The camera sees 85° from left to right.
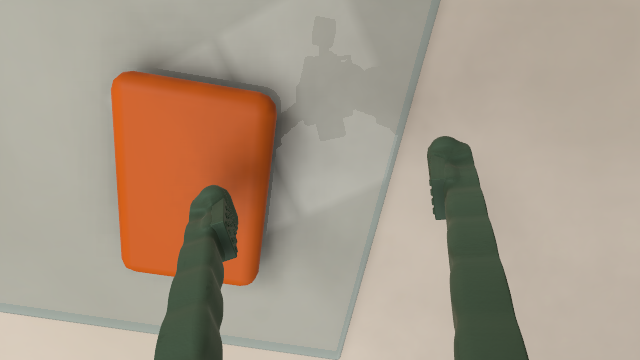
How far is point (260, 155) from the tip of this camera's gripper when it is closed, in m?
0.05

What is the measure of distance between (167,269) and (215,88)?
12.0 centimetres

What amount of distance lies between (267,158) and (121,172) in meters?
0.08

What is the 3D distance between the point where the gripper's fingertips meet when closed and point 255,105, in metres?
0.06

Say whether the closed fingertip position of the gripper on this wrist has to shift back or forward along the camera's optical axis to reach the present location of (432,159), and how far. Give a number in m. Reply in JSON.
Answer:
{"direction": "back", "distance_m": 0.026}

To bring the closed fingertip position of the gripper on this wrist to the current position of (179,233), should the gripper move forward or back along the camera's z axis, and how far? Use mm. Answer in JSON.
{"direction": "forward", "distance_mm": 39}

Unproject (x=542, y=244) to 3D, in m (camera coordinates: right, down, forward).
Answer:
(0.158, 0.046, 0.247)

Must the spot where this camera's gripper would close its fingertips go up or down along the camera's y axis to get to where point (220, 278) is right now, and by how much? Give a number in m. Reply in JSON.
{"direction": "down", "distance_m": 0.033}

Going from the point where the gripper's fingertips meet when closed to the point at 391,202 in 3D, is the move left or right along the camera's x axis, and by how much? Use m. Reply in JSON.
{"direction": "right", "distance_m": 0.044}

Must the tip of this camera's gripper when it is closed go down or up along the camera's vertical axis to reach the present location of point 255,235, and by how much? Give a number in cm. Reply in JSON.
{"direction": "down", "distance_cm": 3.3}

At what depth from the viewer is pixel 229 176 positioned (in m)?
0.20

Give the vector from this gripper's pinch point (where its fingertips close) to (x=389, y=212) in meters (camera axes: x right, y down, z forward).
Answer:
(0.044, 0.021, 0.065)

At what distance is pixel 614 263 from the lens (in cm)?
25.3

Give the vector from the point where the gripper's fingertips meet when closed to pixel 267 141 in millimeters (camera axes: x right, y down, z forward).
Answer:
(-34, -23, 20)

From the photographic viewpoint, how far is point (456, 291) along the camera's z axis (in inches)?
3.11

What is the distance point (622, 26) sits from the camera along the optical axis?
0.19 m

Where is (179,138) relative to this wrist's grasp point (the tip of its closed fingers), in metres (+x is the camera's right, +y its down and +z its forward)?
(-0.081, -0.024, 0.016)

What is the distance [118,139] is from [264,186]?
8.4 centimetres

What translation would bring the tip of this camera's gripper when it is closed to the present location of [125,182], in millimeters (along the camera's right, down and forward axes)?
(-116, 0, 27)

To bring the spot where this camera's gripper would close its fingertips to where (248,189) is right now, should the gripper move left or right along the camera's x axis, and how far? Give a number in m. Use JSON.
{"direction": "left", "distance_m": 0.046}
